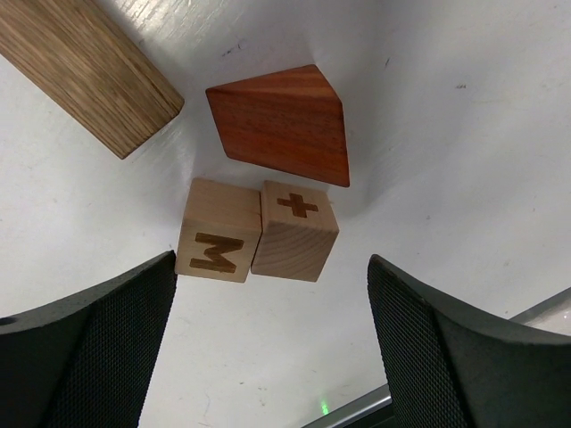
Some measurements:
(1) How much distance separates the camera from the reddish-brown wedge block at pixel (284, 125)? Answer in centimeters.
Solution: ~11.2 cm.
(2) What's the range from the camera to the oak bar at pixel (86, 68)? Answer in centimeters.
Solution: ~10.8 cm.
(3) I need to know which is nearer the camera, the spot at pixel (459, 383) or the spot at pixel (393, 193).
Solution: The spot at pixel (459, 383).
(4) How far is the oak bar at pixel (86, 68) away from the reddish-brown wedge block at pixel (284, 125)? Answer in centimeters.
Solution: ~6.5 cm.
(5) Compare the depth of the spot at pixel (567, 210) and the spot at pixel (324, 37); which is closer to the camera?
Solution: The spot at pixel (324, 37).
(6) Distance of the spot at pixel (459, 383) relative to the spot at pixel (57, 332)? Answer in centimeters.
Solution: ~8.3 cm.
